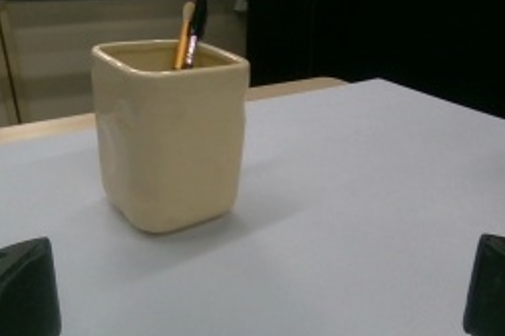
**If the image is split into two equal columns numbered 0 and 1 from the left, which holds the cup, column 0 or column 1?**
Column 0

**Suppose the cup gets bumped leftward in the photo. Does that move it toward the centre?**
No

